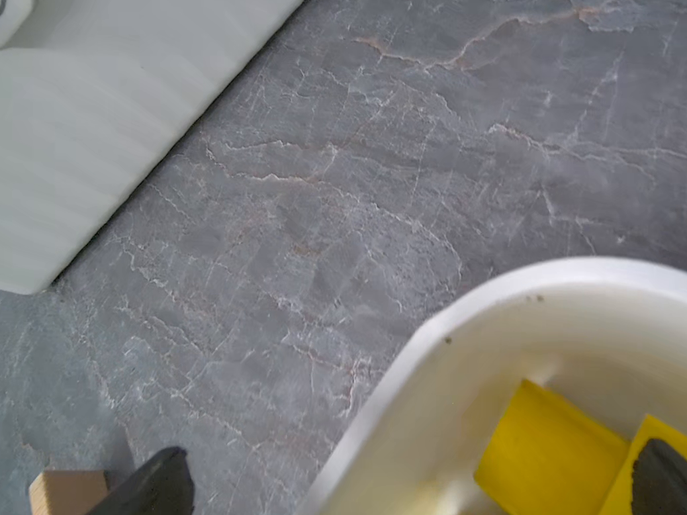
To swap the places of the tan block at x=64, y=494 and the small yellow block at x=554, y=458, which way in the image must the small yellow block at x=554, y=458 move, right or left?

Left

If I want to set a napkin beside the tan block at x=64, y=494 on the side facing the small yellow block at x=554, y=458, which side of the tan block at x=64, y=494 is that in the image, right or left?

Right

